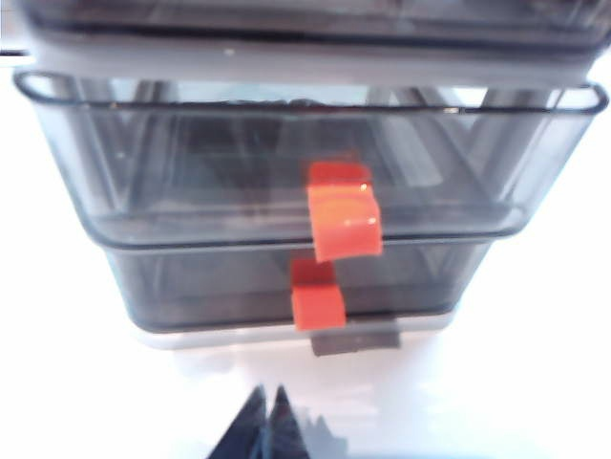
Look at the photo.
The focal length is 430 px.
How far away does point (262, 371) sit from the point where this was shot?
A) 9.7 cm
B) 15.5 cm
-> B
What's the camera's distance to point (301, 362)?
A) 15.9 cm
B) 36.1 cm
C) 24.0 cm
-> A
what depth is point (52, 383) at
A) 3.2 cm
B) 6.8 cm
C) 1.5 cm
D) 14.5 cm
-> D
